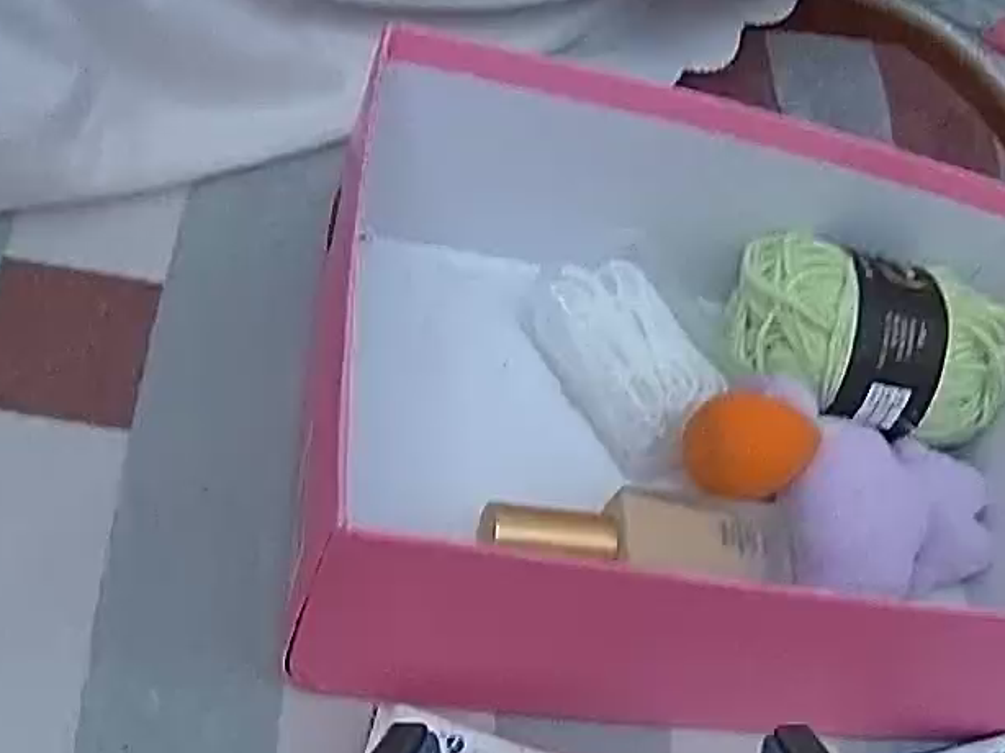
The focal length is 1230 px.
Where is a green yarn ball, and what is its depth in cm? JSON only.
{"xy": [791, 318], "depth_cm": 46.1}
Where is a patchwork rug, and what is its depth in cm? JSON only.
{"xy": [18, 585], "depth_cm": 36.6}
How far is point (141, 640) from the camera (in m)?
0.372
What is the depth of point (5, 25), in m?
0.381
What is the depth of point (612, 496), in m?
0.433
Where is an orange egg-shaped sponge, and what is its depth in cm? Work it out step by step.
Pixel: (745, 444)
Opposite edges: (681, 445), (819, 445)
Size in pixels = 819 − 681 = 138 px
True size ≈ 5.2 cm
Depth = focal length × true size / size in pixels = 1230 × 5.2 / 138 = 46.3 cm
